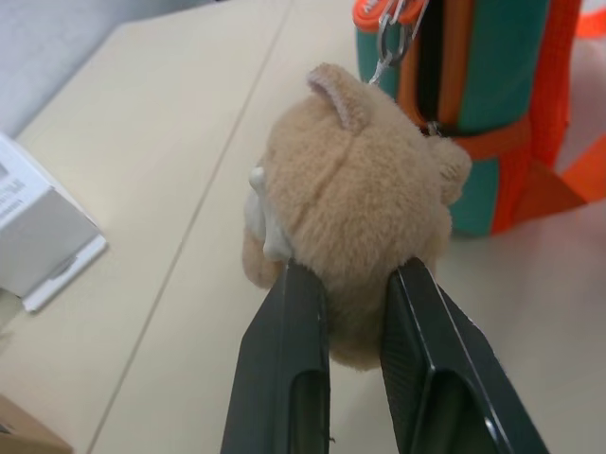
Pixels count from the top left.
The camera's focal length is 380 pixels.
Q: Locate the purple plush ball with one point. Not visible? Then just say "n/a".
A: n/a
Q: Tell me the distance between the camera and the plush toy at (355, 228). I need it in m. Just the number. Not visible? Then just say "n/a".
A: 0.07
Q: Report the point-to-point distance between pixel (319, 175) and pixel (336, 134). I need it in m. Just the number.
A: 0.01
